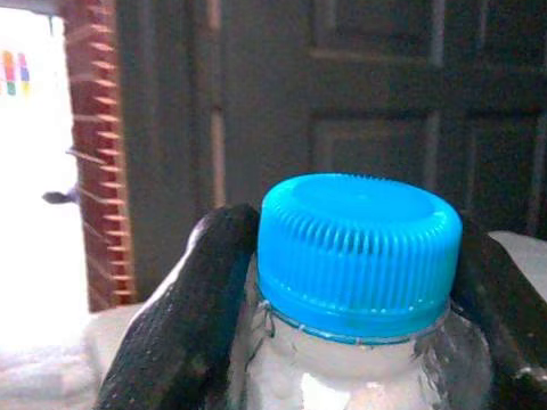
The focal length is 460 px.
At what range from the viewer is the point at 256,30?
57.6 centimetres

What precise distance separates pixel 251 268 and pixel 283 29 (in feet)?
1.857

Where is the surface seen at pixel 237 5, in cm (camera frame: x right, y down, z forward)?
(-4.4, -24.4, 56.0)

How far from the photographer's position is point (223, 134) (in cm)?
58.5

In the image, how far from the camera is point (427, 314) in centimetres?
6.7

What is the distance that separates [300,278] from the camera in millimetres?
65

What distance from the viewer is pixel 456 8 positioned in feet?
2.356

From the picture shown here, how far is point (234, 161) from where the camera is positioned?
59.5cm

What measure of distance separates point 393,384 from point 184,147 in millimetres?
532

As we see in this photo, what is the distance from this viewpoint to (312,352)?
2.69 inches

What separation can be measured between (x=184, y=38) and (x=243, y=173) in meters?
0.179

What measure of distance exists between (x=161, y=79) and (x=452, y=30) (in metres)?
0.476

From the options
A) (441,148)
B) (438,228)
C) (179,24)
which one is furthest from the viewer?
(441,148)

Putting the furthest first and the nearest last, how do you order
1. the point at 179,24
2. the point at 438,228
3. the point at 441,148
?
the point at 441,148 → the point at 179,24 → the point at 438,228

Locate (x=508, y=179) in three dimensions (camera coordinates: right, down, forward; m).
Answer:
(0.446, -0.049, 0.848)

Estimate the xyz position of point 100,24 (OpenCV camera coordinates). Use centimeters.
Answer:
(-19.2, -20.2, 51.9)

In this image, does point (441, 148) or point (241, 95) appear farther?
point (441, 148)

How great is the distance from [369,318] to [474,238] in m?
0.025

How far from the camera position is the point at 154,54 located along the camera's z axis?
0.542 m

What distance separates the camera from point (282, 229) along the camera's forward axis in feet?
0.218

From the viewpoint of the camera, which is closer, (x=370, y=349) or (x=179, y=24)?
(x=370, y=349)

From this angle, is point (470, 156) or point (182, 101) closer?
point (182, 101)
